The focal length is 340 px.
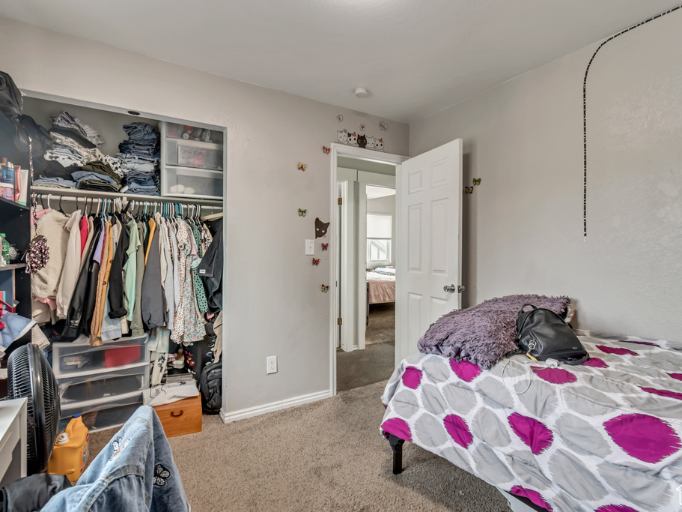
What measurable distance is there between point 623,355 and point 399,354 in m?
1.68

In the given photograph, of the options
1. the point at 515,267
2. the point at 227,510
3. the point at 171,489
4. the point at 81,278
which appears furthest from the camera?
the point at 515,267

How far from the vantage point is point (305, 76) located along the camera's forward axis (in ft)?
7.25

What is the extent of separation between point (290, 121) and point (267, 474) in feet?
7.36

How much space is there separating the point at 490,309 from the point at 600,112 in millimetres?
1236

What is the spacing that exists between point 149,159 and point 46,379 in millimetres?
1669

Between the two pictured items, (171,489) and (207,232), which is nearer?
(171,489)

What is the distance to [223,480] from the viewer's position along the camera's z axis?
66.0 inches

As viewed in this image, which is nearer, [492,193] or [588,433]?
[588,433]

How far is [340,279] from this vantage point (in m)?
3.83

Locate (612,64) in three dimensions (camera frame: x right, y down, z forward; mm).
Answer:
(1440, -1016, 1856)

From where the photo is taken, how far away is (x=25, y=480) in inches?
31.3

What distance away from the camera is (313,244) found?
8.38 feet

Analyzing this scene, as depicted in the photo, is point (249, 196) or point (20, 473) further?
point (249, 196)

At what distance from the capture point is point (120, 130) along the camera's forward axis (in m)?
2.42

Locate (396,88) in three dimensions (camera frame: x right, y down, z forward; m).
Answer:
(0.39, -1.19, 2.41)

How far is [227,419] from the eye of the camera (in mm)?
2260

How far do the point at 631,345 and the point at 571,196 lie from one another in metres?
0.85

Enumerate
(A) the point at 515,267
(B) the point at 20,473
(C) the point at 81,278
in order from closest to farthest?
(B) the point at 20,473 → (C) the point at 81,278 → (A) the point at 515,267

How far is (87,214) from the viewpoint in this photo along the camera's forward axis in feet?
7.09

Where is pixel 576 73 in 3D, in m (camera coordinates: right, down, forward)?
(1.35, -1.05, 2.00)

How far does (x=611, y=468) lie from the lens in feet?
3.54

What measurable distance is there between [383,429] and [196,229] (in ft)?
5.88
